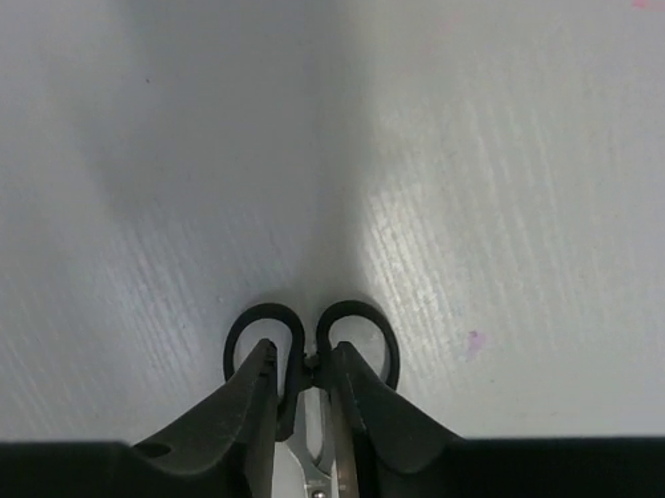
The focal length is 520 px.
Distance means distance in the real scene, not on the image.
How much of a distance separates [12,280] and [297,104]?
0.11 m

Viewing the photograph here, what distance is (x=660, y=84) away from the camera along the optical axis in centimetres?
15.3

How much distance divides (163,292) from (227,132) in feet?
0.18

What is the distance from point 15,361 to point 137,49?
0.11 metres

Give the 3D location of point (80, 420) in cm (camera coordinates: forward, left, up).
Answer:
(17.7, 8.9, -6.0)

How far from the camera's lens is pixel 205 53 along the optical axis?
145 mm

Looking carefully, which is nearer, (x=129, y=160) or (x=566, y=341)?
(x=129, y=160)

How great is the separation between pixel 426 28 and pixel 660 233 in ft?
0.32

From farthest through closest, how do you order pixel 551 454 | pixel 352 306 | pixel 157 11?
pixel 352 306
pixel 157 11
pixel 551 454

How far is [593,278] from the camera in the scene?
0.17m

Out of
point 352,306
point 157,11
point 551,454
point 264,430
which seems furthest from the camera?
point 352,306

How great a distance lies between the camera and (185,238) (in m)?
0.16

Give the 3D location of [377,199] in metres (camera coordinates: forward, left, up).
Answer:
(0.159, -0.013, 0.015)

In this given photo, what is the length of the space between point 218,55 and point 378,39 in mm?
44

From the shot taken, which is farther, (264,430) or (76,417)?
(76,417)

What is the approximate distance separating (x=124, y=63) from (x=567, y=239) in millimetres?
142

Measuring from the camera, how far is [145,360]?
0.17m

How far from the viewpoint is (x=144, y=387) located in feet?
0.57

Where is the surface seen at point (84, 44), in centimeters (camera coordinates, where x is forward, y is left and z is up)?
(14.2, 6.8, 5.6)

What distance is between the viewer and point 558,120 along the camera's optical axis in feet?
0.51

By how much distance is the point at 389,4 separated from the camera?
143mm

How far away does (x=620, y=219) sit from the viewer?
165 mm

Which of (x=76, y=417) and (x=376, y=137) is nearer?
(x=376, y=137)
